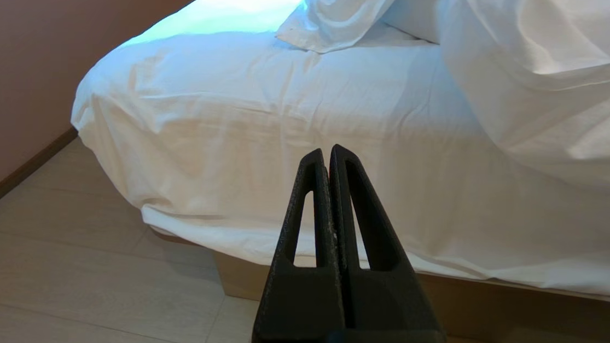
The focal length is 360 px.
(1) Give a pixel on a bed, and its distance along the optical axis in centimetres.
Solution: (x=252, y=137), 49.5 cm
